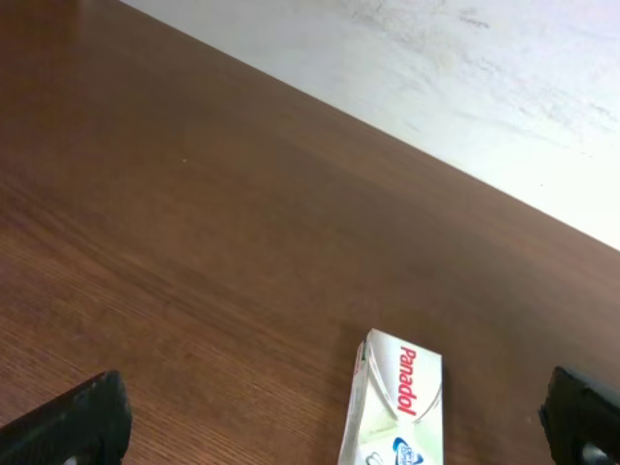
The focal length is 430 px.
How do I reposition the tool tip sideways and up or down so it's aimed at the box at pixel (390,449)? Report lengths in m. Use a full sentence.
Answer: Lining the jaws up with the box at pixel (390,449) requires a translation of 0.026 metres to the right and 0.123 metres down.
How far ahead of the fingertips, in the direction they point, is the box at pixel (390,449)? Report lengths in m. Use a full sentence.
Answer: In the pointing direction, the distance still to close between the jaws and the box at pixel (390,449) is 0.081 metres.
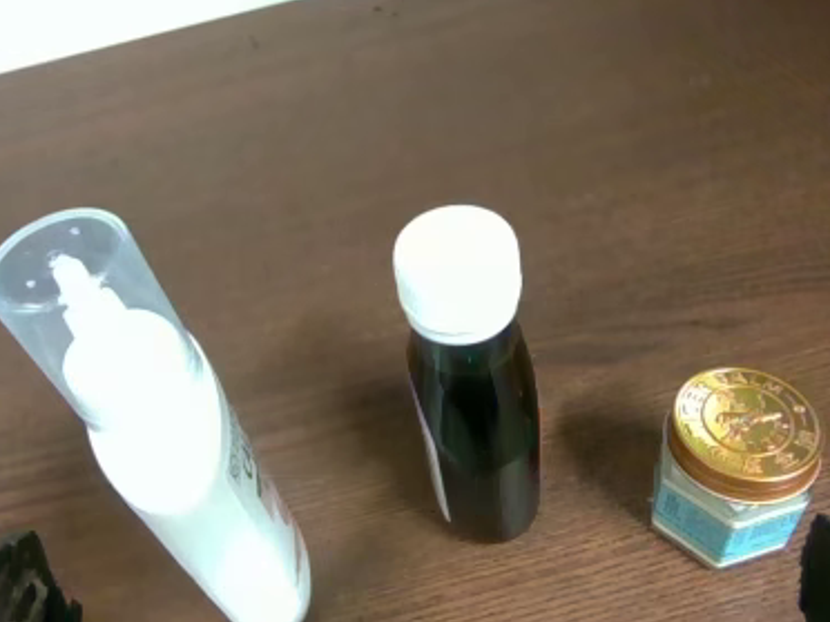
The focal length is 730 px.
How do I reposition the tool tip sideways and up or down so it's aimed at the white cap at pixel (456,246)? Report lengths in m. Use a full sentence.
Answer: Lining the jaws up with the white cap at pixel (456,246) requires a translation of 0.013 metres to the right and 0.013 metres up.
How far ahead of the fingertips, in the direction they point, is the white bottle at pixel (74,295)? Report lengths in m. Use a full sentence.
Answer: In the pointing direction, the distance still to close between the jaws and the white bottle is 0.057 metres.
